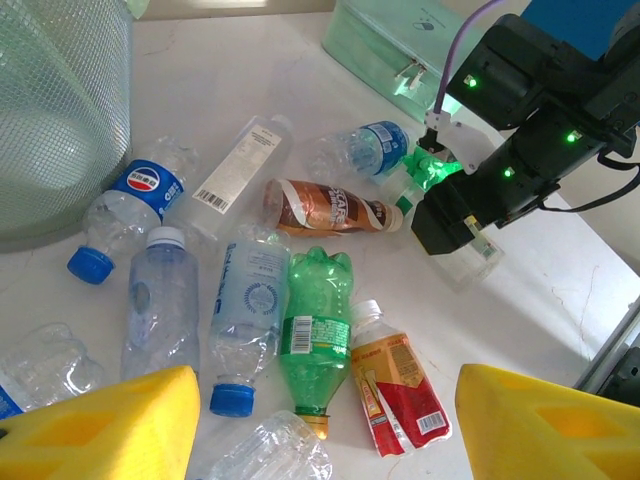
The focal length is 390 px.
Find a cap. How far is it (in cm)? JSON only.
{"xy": [232, 400], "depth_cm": 29.0}
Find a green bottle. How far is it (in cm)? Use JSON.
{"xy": [316, 327], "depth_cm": 32.3}
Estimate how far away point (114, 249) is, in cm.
32.8
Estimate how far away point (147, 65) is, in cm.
50.0
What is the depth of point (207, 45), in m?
0.562
